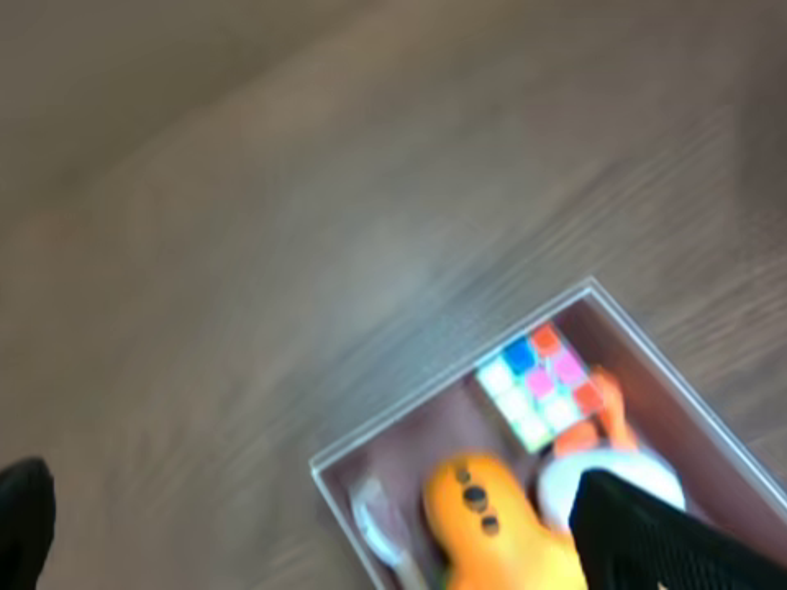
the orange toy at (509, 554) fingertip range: 24 centimeters
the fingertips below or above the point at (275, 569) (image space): above
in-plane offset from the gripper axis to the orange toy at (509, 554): 10 centimeters right / 18 centimeters down
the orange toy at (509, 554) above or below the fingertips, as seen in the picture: below
